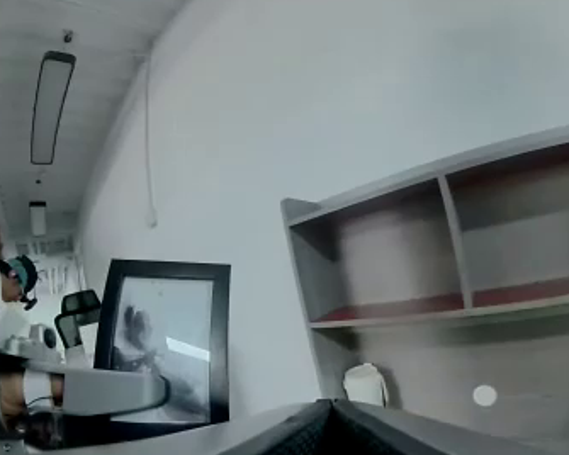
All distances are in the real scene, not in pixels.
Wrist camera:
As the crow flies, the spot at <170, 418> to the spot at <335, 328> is 17.6 inches.
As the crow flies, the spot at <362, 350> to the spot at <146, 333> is 20.0 inches.
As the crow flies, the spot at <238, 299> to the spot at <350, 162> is 22.6 inches.
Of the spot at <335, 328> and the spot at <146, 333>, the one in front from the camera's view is the spot at <146, 333>.
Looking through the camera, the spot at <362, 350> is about 21.6 inches away.
